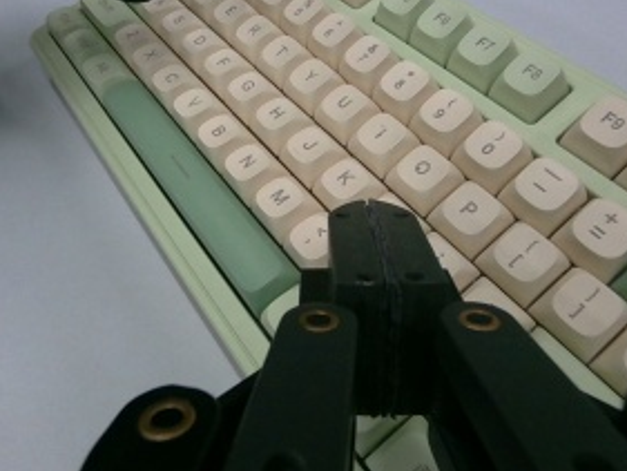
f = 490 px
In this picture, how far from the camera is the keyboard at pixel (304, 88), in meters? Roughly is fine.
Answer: It's roughly 0.17 m from the lens.
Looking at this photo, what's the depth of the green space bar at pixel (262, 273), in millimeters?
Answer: Around 141 mm.
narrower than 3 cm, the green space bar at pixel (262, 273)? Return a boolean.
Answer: True
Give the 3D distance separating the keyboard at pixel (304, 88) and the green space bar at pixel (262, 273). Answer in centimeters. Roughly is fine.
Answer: My estimate is 7 cm.
